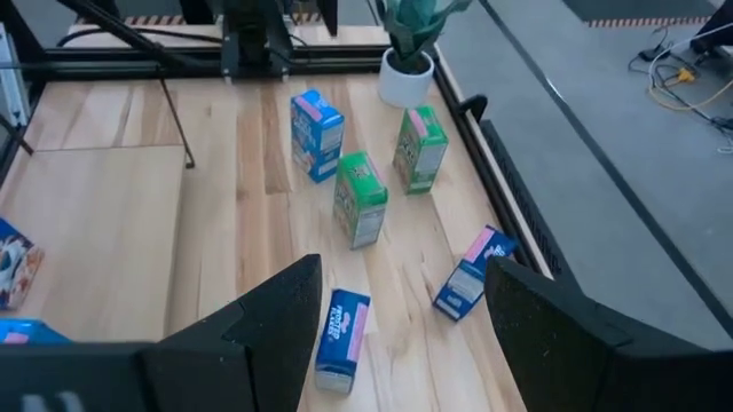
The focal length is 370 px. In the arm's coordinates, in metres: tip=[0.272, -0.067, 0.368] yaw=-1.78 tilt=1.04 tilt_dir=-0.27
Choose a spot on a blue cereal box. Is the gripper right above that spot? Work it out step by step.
Blue cereal box: pixel (316, 118)
Spot straight below the gripper: below the image
Gap right in the image ~ -0.062 m
Gap up in the image ~ 0.363 m
Image right, in the arm's axes = (cos(yaw), sin(yaw)) = (cos(-1.78), sin(-1.78)) = (-0.208, -0.978)
Image up, in the arm's axes = (-sin(yaw), cos(yaw)) = (0.978, -0.208)
Move = gap right * image right + gap up * image up = -0.062 * (-0.208, -0.978) + 0.363 * (0.978, -0.208) = (0.368, -0.015) m
New position = tip + move = (0.272, -0.067) + (0.368, -0.015) = (0.640, -0.082) m
Length of the move = sqrt(0.368**2 + (-0.015)**2) = 0.368 m
Lined up (within 0.02 m)? 0.368 >= 0.02, so no
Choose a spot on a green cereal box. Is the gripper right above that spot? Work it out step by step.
Green cereal box: pixel (360, 198)
Spot straight below the gripper: below the image
Gap right in the image ~ 0.002 m
Gap up in the image ~ 0.239 m
Image right, in the arm's axes = (cos(yaw), sin(yaw)) = (cos(-1.78), sin(-1.78)) = (-0.208, -0.978)
Image up, in the arm's axes = (-sin(yaw), cos(yaw)) = (0.978, -0.208)
Move = gap right * image right + gap up * image up = 0.002 * (-0.208, -0.978) + 0.239 * (0.978, -0.208) = (0.233, -0.052) m
New position = tip + move = (0.272, -0.067) + (0.233, -0.052) = (0.505, -0.119) m
Length of the move = sqrt(0.233**2 + (-0.052)**2) = 0.239 m
Lined up (within 0.02 m)? 0.239 >= 0.02, so no
